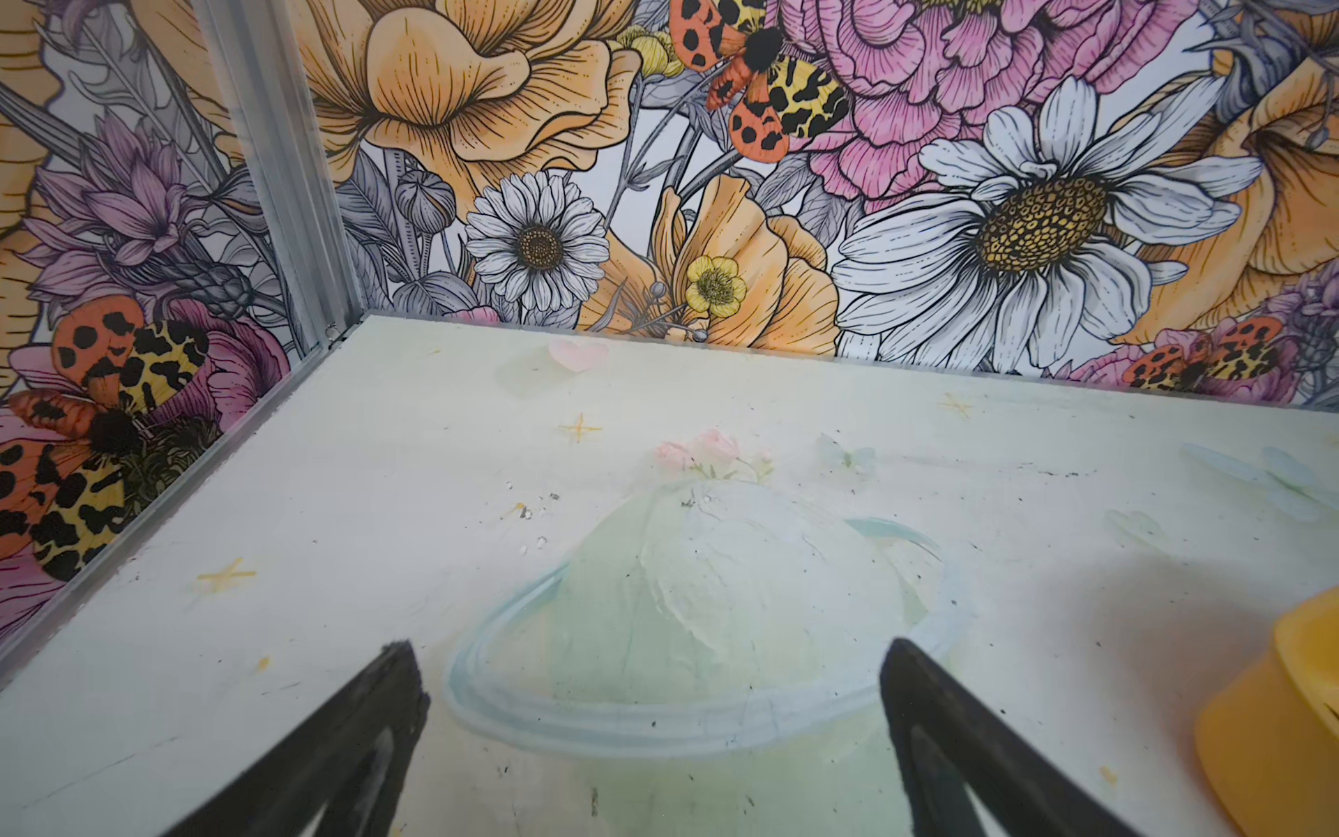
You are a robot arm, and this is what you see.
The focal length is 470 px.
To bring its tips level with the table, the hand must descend 12.2 cm.
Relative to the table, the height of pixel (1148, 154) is 18.7 cm.
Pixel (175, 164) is 12.4 cm above the table.
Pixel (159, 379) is 1.7 cm above the table.
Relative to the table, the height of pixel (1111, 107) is 21.3 cm.
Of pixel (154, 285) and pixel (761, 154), pixel (154, 285) is lower.
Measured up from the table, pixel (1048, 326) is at 4.0 cm.
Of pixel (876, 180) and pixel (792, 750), pixel (876, 180) is higher.
